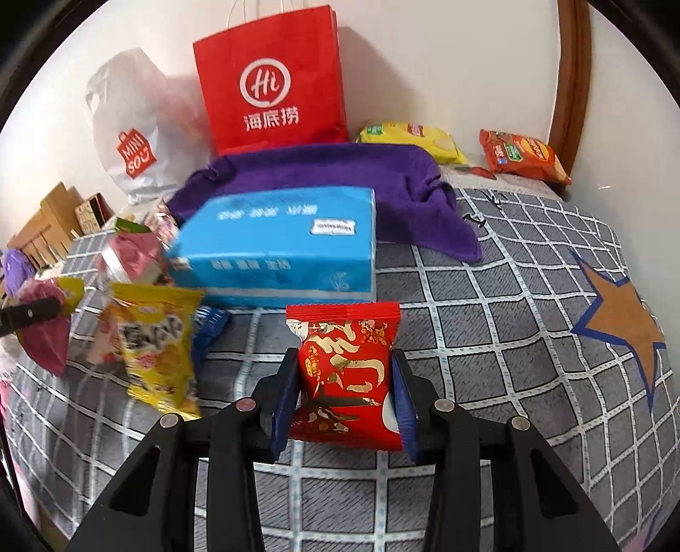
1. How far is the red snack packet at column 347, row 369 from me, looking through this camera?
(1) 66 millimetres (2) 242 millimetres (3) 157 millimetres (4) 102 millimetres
4
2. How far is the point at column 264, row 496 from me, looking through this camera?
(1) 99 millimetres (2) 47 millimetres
1
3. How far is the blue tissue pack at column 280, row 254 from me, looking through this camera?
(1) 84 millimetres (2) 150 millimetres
2
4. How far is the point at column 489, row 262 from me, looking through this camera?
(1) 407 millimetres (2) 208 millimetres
2
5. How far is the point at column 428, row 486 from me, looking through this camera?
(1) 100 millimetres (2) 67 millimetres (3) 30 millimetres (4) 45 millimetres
1
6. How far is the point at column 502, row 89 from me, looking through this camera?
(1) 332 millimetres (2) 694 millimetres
1
